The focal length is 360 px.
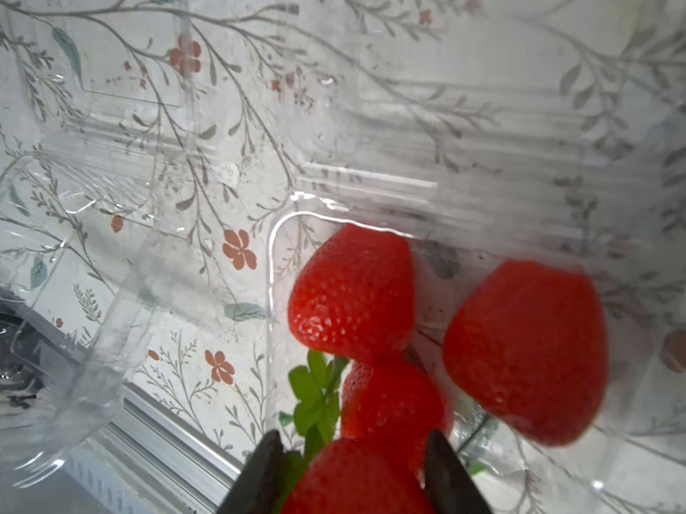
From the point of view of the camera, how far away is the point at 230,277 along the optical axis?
162 mm

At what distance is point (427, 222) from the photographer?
0.116 metres

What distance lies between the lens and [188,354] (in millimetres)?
191

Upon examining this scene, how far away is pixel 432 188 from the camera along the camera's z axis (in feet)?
0.368

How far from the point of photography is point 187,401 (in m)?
0.204

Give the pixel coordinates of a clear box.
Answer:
(274, 277)

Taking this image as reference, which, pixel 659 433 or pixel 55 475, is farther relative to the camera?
pixel 55 475

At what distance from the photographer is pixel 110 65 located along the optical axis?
15.8cm

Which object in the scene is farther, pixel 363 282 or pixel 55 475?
pixel 55 475

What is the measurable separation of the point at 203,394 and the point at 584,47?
21.0 centimetres

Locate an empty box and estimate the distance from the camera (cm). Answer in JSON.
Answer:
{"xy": [9, 288], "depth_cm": 25.9}

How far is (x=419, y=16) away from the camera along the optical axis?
0.328ft

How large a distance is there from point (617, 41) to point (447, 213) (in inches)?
2.27

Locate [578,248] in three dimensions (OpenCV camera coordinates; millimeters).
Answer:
(68, -2, 99)

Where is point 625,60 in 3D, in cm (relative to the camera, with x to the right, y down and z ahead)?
(7.0, -4.5, 8.3)

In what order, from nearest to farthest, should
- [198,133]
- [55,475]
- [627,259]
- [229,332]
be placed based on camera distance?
[627,259]
[198,133]
[229,332]
[55,475]

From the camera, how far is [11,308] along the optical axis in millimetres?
267

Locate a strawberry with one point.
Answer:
[355, 508]

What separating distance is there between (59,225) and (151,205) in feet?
0.263

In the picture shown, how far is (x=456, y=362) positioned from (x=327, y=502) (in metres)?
0.044
